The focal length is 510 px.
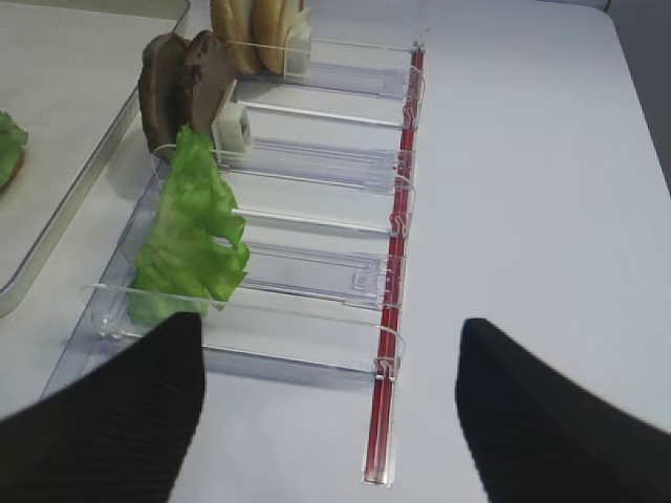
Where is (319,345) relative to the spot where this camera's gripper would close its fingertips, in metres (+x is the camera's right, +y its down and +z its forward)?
(-0.011, 0.041, 0.186)

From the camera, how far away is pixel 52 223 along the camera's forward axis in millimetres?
344

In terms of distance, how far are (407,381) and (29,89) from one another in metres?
0.395

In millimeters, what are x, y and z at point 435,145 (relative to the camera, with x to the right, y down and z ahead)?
(80, -74, 419)

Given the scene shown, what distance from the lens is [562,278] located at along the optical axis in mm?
344

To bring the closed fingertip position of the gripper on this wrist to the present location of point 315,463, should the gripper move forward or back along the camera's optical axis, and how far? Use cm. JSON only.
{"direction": "forward", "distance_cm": 14.6}

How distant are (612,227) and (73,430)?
385 mm

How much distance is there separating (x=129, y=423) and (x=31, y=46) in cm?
51.4

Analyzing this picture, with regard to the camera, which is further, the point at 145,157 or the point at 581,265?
the point at 145,157

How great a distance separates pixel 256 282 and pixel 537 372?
25.8 centimetres

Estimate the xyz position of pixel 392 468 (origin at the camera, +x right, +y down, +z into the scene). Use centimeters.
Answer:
(2.8, 12.1, 26.8)

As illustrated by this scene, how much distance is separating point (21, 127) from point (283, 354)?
11.43 inches

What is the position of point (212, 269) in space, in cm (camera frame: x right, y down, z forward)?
(-6.9, 1.9, 28.2)

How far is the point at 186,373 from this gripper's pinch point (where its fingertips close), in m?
0.035

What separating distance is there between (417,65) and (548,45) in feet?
0.457

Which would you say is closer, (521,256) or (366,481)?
(366,481)

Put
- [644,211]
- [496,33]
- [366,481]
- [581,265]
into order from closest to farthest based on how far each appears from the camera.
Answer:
1. [366,481]
2. [581,265]
3. [644,211]
4. [496,33]

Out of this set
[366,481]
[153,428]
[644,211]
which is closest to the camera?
[153,428]

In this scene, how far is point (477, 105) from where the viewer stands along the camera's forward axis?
45.2 cm

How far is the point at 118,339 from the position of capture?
30.6 centimetres

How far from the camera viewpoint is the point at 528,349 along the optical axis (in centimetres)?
31.2

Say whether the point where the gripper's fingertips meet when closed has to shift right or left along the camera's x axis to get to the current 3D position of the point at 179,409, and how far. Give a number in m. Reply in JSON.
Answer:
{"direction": "left", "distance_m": 0.032}

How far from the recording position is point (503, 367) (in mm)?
94

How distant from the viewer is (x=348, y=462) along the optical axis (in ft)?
0.883

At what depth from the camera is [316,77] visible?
1.541 ft

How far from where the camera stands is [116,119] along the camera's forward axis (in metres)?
0.414

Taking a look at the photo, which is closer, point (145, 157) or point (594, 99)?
point (145, 157)
